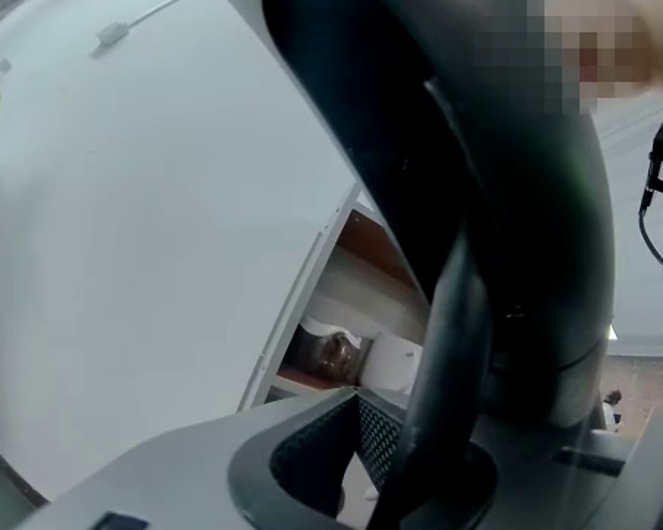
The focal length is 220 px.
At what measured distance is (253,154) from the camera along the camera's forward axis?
16.76 inches

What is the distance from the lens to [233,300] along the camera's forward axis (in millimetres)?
362

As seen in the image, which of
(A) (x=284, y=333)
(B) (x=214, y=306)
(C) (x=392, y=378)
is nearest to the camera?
(A) (x=284, y=333)

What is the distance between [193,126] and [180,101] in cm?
10.1

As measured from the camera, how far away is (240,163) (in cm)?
41.6

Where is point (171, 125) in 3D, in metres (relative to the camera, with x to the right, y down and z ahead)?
(-0.357, -0.311, 0.399)

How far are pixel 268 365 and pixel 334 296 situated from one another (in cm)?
17.8

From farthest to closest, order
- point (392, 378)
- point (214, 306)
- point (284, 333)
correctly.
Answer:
point (214, 306) → point (392, 378) → point (284, 333)

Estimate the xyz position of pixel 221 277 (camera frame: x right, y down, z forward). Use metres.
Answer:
(-0.190, 0.020, 0.367)

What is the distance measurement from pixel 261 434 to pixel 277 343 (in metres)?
0.156

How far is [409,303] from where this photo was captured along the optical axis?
393 millimetres

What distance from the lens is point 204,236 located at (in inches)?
14.74

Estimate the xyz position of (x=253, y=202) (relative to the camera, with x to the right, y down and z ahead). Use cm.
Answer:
(-14.7, -11.8, 40.6)

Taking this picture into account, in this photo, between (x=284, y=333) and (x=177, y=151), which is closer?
(x=284, y=333)

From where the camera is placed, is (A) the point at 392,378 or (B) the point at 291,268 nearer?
(A) the point at 392,378

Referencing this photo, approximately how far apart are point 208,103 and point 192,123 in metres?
0.070

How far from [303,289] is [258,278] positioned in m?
0.182

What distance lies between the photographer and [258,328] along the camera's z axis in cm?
36.0

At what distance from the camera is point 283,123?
1.501 ft

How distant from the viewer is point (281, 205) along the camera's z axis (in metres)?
0.416

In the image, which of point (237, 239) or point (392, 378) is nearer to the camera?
point (392, 378)

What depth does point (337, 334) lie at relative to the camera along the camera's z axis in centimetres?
25.7

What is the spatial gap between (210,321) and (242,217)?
0.630ft
